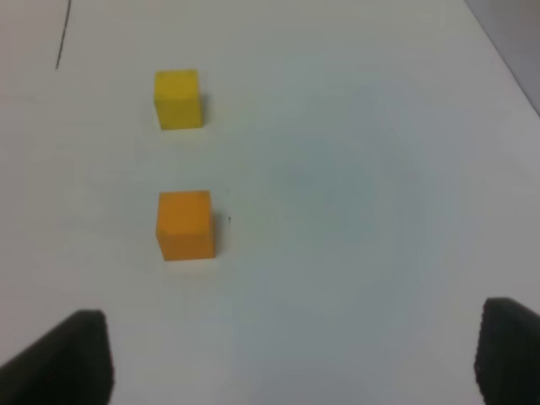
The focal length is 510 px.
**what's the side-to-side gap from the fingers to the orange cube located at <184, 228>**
Close to 2.4in to the left.

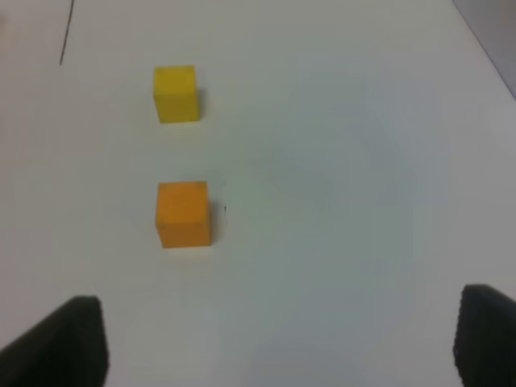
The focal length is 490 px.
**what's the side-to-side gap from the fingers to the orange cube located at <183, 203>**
Close to 2.2in to the left.

